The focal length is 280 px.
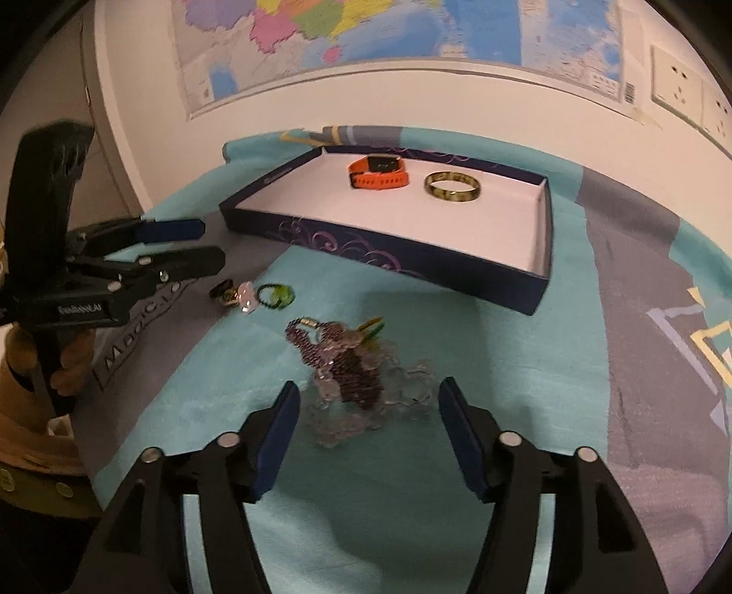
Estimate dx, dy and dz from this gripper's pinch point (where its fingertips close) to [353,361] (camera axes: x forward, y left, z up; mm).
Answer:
(7, 8, 14)

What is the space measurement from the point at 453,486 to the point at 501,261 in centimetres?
15.8

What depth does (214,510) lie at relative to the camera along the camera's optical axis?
45 millimetres

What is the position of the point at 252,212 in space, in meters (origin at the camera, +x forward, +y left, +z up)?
(0.223, 0.103, 0.093)

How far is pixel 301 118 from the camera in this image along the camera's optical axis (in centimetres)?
40.2

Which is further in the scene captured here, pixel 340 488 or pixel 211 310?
pixel 211 310

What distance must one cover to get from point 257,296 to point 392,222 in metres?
0.128

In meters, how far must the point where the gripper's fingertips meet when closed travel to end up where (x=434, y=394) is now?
0.032

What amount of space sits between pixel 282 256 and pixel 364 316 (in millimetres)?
99

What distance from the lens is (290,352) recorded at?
15.6cm

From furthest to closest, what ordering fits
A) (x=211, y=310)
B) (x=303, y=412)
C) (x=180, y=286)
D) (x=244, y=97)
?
(x=244, y=97) → (x=180, y=286) → (x=211, y=310) → (x=303, y=412)

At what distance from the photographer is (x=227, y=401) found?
0.138 metres

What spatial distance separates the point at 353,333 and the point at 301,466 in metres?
0.073

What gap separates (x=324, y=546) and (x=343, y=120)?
19.85 inches

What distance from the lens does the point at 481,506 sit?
0.091 metres

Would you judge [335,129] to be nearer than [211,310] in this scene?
No

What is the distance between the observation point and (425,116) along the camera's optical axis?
0.315 metres

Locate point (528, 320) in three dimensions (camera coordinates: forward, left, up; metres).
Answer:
(0.154, -0.099, -0.003)

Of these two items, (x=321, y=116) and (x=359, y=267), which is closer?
(x=359, y=267)

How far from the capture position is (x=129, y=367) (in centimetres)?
15.7

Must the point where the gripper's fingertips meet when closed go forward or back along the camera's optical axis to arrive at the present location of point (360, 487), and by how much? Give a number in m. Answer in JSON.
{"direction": "back", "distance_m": 0.024}

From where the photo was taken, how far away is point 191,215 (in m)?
0.316

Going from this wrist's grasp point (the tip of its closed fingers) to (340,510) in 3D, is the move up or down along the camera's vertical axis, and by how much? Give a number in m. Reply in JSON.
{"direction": "down", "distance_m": 0.046}

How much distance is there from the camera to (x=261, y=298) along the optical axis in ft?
0.619

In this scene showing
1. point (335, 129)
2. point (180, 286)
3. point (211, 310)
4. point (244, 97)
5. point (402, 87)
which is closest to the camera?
point (211, 310)

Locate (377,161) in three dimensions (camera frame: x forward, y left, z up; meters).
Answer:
(0.299, -0.012, 0.185)

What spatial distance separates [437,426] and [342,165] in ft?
1.128
